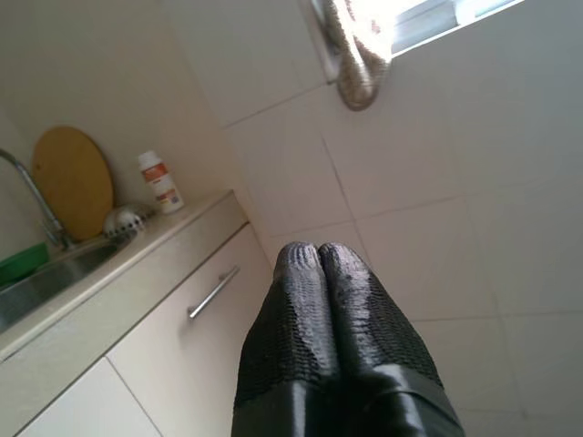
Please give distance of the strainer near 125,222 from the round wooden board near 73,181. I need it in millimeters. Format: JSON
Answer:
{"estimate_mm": 207}
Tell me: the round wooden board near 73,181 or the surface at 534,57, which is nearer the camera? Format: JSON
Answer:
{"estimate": "surface at 534,57"}
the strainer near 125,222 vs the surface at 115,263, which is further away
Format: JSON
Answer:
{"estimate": "strainer near 125,222"}
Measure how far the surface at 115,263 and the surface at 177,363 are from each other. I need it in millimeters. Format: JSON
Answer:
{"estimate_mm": 180}
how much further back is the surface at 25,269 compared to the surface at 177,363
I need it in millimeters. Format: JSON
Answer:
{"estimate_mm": 242}
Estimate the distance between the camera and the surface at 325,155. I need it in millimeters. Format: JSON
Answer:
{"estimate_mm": 648}
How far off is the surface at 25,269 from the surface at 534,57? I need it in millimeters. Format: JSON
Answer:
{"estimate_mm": 1019}
